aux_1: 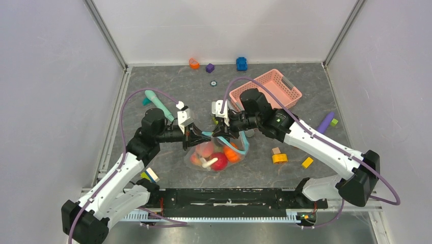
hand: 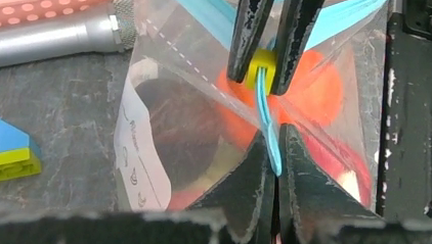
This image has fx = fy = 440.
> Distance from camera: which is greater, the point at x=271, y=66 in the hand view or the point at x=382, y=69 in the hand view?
Farther: the point at x=382, y=69 in the hand view
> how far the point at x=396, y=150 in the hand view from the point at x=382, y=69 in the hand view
The distance is about 8.9 centimeters.
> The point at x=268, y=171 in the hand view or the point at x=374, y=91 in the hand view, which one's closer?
The point at x=268, y=171 in the hand view.
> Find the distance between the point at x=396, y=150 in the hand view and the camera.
39.6 centimeters from the camera.
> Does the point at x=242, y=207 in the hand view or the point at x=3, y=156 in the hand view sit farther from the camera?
It's the point at x=3, y=156 in the hand view.
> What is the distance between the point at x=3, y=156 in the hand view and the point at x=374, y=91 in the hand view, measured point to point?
~32.0 centimeters
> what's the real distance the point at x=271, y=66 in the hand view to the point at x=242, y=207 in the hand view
It's about 5.6 centimeters.
